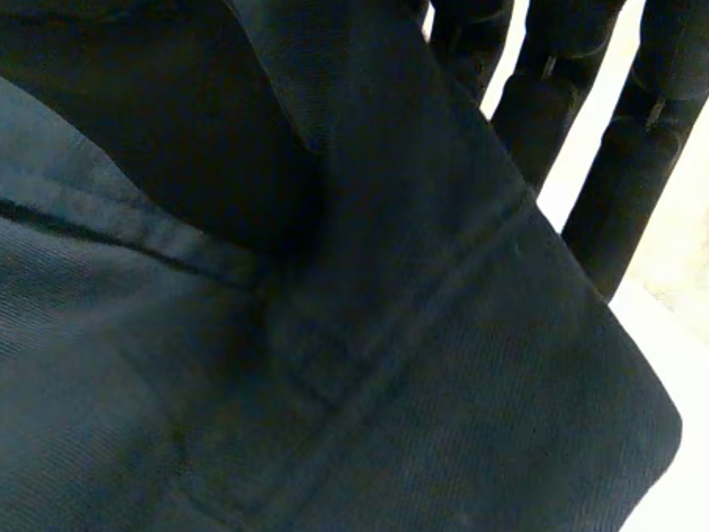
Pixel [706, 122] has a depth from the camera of 605 mm.
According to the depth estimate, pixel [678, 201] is 631 mm from the camera.
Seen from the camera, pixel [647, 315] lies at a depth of 604 mm.
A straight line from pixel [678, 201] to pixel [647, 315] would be 129 mm long.
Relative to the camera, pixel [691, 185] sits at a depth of 620 mm.
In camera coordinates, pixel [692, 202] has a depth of 619 mm.
